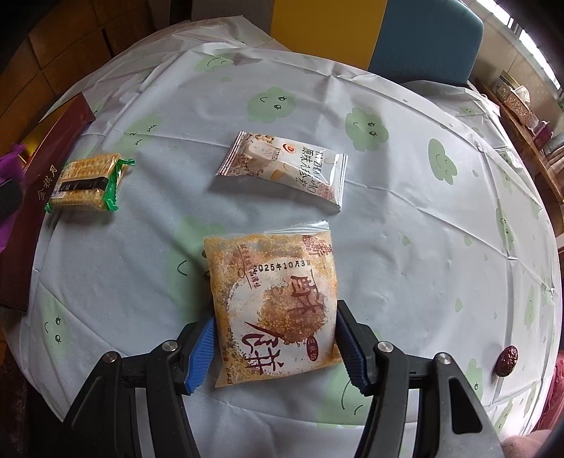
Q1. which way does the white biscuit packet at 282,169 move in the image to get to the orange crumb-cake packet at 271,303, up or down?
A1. Down

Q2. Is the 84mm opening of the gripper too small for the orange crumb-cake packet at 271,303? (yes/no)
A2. No

